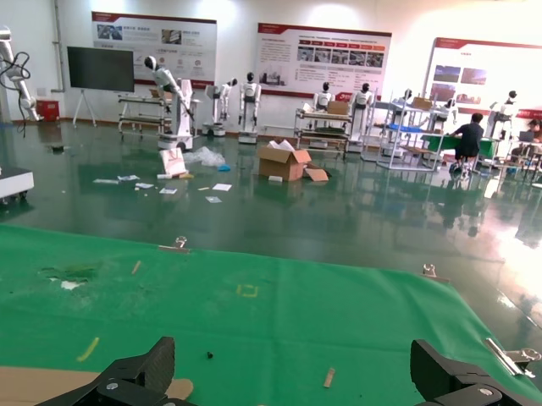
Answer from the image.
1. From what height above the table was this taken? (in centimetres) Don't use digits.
thirty-five centimetres
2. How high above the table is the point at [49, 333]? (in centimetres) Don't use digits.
zero centimetres
